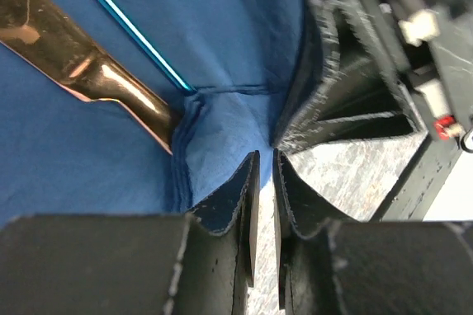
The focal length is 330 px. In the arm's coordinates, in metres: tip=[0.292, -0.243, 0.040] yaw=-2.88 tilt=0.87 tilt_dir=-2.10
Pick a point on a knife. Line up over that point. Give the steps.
Knife: at (37, 30)
Where the gripper would land: (234, 143)
Gap right in the image ≈ -0.073 m
Gap up in the image ≈ 0.059 m
Image right, in the arm's axes = (cos(yaw), sin(yaw)) = (cos(-2.88), sin(-2.88)) = (-0.966, -0.259)
Image up, in the arm's axes = (-sin(yaw), cos(yaw)) = (0.259, -0.966)
Move = gap right × image right + gap up × image up = -0.073 × (-0.966, -0.259) + 0.059 × (0.259, -0.966) = (0.086, -0.038) m
New position = tip + move = (0.292, -0.243) + (0.086, -0.038) = (0.378, -0.281) m
Length of the move = √(0.086² + (-0.038)²) = 0.094 m
Already lined up (within 0.02 m)? 0.094 ≥ 0.02, so no
